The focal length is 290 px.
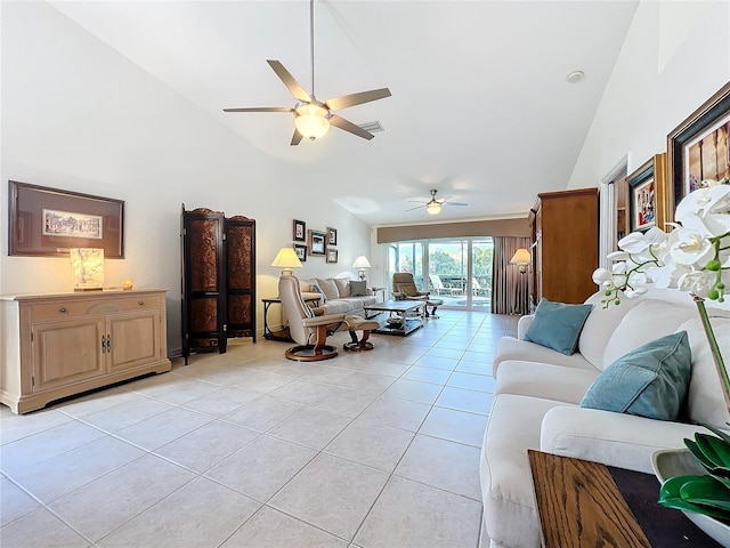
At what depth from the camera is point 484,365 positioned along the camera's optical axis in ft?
10.5

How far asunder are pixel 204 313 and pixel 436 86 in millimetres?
3802

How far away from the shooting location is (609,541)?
1.68ft

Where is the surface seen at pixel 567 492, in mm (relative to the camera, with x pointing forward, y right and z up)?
(641, 443, -478)

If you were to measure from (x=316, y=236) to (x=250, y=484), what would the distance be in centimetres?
515

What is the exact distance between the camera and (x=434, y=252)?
815cm

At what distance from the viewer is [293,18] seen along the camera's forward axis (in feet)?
8.18

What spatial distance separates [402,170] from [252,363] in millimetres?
3851

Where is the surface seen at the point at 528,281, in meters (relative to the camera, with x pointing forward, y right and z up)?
(7.03, 3.93, -0.18)

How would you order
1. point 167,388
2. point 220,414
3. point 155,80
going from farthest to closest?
point 155,80, point 167,388, point 220,414

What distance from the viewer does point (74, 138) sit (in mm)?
2766

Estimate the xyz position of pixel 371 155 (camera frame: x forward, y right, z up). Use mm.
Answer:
(4719, 101, 1904)

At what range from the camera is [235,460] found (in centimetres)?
164

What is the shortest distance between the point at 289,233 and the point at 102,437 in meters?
4.09

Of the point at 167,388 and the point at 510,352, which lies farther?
the point at 167,388

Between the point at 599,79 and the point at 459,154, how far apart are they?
1.82 meters

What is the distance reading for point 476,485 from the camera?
1.44m

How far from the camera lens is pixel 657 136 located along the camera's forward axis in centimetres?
190

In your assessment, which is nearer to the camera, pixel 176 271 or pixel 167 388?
pixel 167 388

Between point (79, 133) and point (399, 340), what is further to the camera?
point (399, 340)

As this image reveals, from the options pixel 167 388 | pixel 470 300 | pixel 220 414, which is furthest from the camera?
pixel 470 300

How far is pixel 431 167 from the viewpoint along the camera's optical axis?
192 inches

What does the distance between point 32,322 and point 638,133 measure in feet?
15.6
